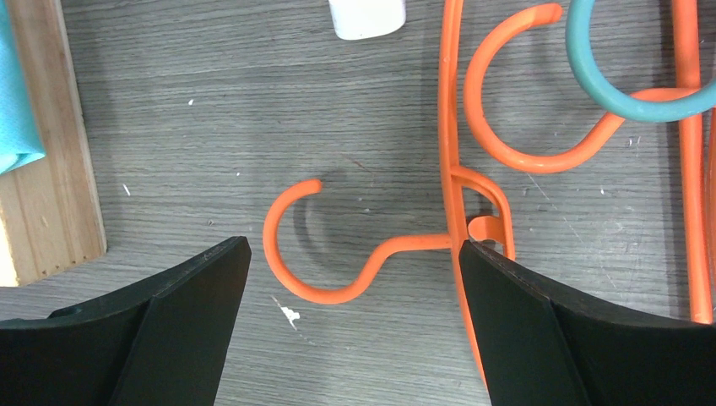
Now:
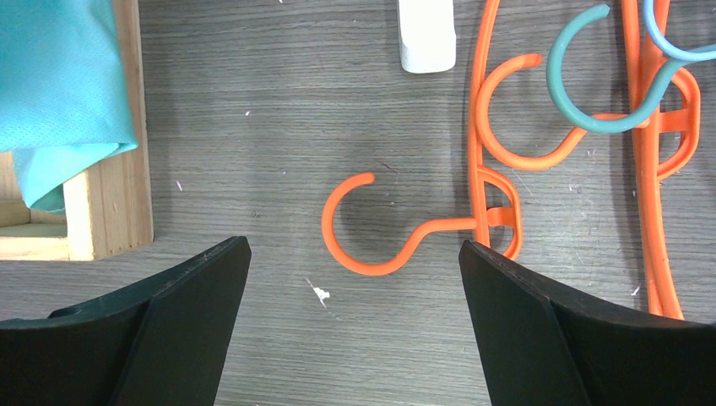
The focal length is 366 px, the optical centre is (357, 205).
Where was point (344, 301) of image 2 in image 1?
[317, 323]
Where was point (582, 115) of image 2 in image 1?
[619, 96]
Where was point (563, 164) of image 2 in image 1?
[593, 159]
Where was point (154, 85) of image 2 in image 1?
[86, 72]
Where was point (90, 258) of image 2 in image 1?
[15, 284]
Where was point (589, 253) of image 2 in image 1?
[625, 276]
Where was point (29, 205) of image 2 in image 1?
out of view
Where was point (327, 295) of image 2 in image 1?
[297, 316]
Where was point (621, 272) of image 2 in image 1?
[669, 302]
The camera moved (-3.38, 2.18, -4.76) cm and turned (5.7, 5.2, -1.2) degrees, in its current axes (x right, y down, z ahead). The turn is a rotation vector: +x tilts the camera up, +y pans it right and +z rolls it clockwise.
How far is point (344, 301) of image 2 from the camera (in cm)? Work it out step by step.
Same point in image 1: (317, 323)
Lens distortion: small
Without the rotation = (317, 323) rotated by (-5.7, -5.2, 1.2) degrees = (278, 366)
Shift in x = 278 − 344 = -66 px
Pixels from centre = 278 − 357 = -79 px
Depth = (focal length × move right − pixels from centre × move ahead) ÷ shift = (366 × (-3.38) − (-79) × (-4.76)) ÷ (-66) = (-1237.08 − 376.04) ÷ (-66) = -1613.12 ÷ (-66) = 24.4 cm
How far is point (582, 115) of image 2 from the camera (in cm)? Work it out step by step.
Same point in image 1: (619, 96)
Lens distortion: small
Without the rotation = (619, 96) rotated by (-5.7, -5.2, 1.2) degrees = (568, 144)
Shift in y = 144 − 115 = 29 px
Pixels from centre = 144 − 205 = -61 px
Depth = (focal length × move down − pixels from centre × move ahead) ÷ shift = (366 × 2.18 − (-61) × (-4.76)) ÷ 29 = (797.88 − 290.36) ÷ 29 = 507.52 ÷ 29 = 17.5 cm
